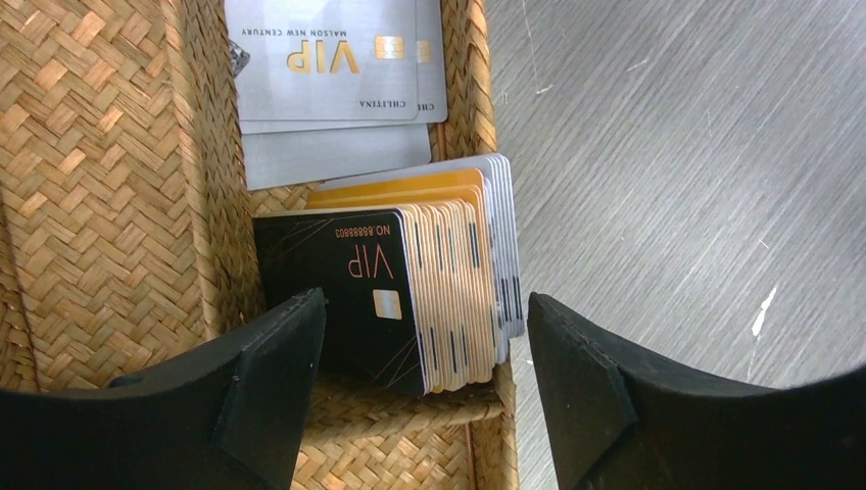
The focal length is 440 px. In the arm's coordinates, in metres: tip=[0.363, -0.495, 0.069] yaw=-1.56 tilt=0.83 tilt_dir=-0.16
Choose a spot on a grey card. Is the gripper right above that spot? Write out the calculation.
Grey card: at (329, 70)
Going straight down, the gripper lands at: (423, 300)
Gap right in the picture ≈ -0.032 m
Gap up in the picture ≈ 0.085 m
Picture right, in the arm's axes = (cos(yaw), sin(yaw)) = (cos(-1.56), sin(-1.56)) = (0.011, -1.000)
Picture up, in the arm's axes = (-sin(yaw), cos(yaw)) = (1.000, 0.011)
Move = gap right × picture right + gap up × picture up = -0.032 × (0.011, -1.000) + 0.085 × (1.000, 0.011) = (0.085, 0.033) m
Goal = tip + move = (0.363, -0.495) + (0.085, 0.033) = (0.448, -0.462) m
Length of the move = √(0.085² + 0.033²) = 0.091 m
Lined up (within 0.02 m)? 0.091 ≥ 0.02, so no
